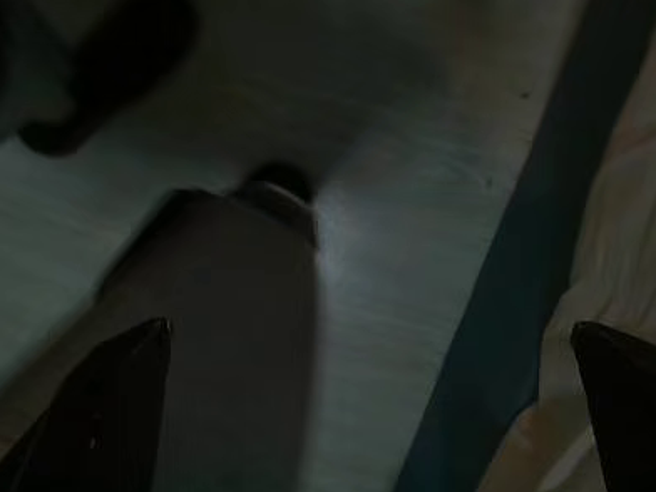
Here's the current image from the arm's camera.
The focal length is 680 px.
Q1. Compared with the point at [613, 412], is the point at [61, 193] closer to the camera?
Options: No | Yes
A1. No

Q2. If I'm looking through this camera, how far away is the point at [588, 9]?
Options: 133.1cm | 60.7cm
A2. 60.7cm

Q3. Work out how far the point at [484, 87] is from the camera's viewpoint.
Options: 113.5cm | 199.2cm | 64.7cm
A3. 64.7cm

Q4. Judge whether the point at [534, 124] lies more than 39cm away from the camera.
Options: Yes | No
A4. Yes

Q5. how far away is the point at [387, 445] from the camera in this shot
Options: 69.7cm | 106.9cm | 45.4cm | 164.1cm
A5. 69.7cm

Q6. Work out how far the point at [24, 199] is from the point at [387, 445].
Options: 45.1cm | 90.0cm | 63.7cm
A6. 45.1cm

